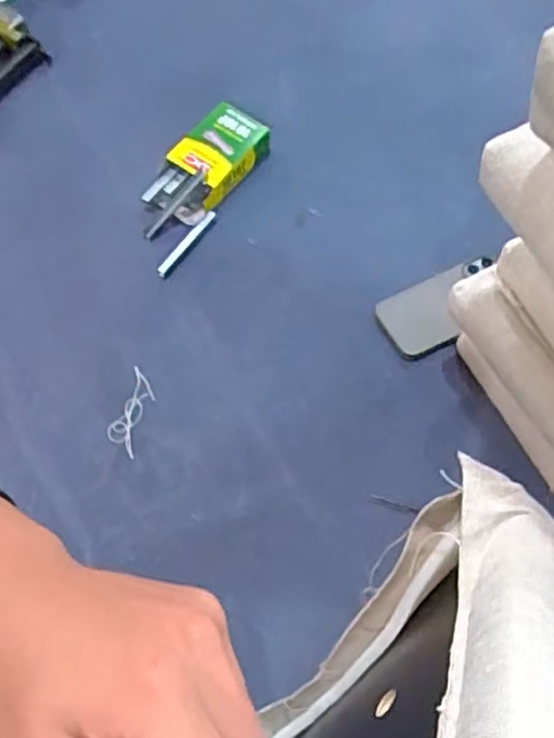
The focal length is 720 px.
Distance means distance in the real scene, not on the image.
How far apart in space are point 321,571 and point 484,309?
0.958 ft

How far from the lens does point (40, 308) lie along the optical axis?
0.87m

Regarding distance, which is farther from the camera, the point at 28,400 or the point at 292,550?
the point at 28,400

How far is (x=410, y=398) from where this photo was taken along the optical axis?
0.78m

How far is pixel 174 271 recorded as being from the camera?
86.6 centimetres

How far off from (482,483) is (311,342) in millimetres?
388

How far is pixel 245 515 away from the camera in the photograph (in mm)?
708

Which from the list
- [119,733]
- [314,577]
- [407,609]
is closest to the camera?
[119,733]

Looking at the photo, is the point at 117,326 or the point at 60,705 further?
the point at 117,326

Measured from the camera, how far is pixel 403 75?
1.06 metres

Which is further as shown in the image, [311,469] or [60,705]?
[311,469]

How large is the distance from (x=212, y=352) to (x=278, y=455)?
0.14 meters

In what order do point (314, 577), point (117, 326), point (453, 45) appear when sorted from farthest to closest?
1. point (453, 45)
2. point (117, 326)
3. point (314, 577)

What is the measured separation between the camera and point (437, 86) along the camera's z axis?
105.4 cm

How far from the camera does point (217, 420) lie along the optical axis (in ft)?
2.56

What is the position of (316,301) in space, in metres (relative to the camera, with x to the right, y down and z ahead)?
(0.045, -0.073, 0.850)

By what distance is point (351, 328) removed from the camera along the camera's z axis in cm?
83.3

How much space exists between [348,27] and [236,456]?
71.2 cm

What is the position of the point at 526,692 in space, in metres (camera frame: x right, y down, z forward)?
(0.110, 0.142, 0.299)

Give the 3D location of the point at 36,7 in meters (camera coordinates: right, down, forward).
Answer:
(-0.369, -0.543, 1.174)

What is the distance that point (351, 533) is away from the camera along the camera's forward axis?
2.306ft

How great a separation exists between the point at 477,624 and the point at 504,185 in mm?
340

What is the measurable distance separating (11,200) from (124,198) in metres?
0.15
